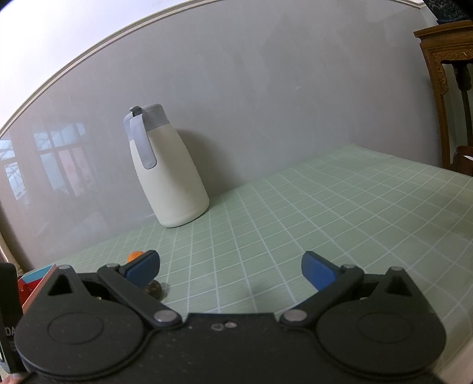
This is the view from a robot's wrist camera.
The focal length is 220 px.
Query: What's the minimum gripper opening that fits around the white bottle at x=168, y=176?
Result: 11.7 centimeters
Query: The white bottle at x=168, y=176 — depth?
Result: 41.6 centimeters
